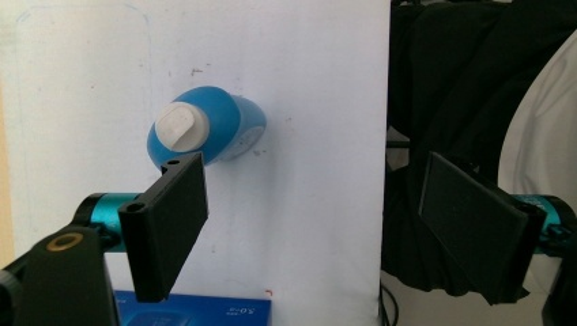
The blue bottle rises 8 inches from the table.
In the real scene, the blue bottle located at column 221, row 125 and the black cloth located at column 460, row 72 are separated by 13 inches, point to point.
